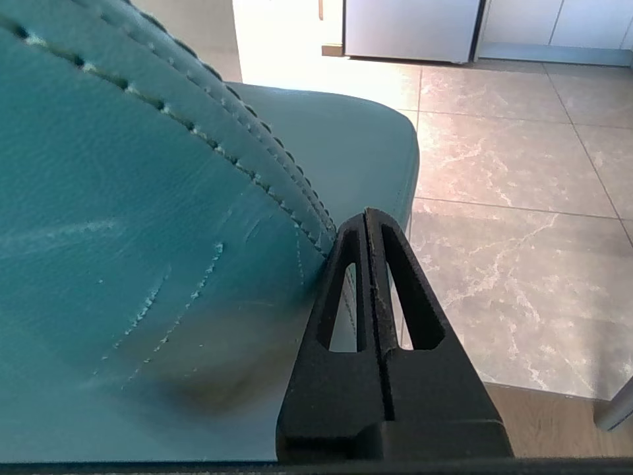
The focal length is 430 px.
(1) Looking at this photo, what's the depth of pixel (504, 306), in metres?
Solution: 0.994 metres
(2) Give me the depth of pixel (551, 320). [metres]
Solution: 0.957 metres
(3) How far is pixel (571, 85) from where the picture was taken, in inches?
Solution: 74.4 inches
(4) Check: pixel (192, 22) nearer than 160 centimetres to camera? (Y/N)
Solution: Y
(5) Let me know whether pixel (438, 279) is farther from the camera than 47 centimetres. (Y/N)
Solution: Y
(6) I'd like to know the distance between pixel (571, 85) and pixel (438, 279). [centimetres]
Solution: 143.6 centimetres
